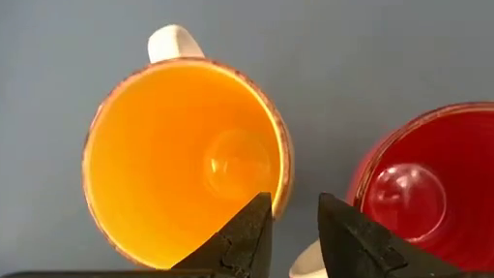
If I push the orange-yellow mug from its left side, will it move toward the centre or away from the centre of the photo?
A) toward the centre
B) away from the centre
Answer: A)
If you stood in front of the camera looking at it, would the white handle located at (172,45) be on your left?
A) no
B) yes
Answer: A)
